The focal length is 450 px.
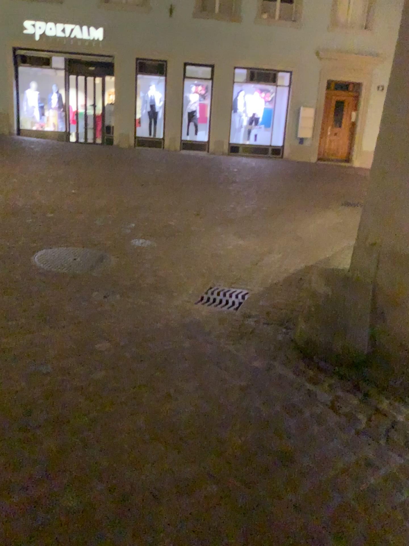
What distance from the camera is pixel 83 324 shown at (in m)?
2.96

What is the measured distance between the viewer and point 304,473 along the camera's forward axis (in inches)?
74.8

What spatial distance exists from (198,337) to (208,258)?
70.1 inches

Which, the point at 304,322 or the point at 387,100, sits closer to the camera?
the point at 387,100

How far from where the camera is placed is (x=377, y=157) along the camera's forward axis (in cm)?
268

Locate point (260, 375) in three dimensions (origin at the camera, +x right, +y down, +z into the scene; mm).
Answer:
(322, 621, 2580)

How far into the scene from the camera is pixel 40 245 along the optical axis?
4.45 m

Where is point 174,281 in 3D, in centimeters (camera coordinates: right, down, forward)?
(-26, 13, 396)

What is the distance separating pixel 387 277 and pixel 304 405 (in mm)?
933

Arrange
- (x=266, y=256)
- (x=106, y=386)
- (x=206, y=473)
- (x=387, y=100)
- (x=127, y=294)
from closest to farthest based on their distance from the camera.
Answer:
(x=206, y=473) → (x=106, y=386) → (x=387, y=100) → (x=127, y=294) → (x=266, y=256)

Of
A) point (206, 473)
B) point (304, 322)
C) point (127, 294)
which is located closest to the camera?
point (206, 473)

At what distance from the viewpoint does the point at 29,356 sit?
2.50 metres

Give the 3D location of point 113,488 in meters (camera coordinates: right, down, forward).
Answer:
(-0.34, 0.83, 1.68)

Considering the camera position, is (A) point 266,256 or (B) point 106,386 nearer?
(B) point 106,386

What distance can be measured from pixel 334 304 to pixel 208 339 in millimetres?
830

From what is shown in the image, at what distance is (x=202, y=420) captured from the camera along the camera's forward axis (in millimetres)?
2129

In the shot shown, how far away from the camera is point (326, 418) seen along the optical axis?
2.29 metres

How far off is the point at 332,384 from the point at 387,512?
873 millimetres

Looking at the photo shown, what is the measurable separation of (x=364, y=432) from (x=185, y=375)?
0.96 meters

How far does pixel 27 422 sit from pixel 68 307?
1.30 m

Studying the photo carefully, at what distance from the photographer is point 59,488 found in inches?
64.8

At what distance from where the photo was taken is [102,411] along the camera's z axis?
2102 millimetres

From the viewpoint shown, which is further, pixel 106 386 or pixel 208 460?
pixel 106 386
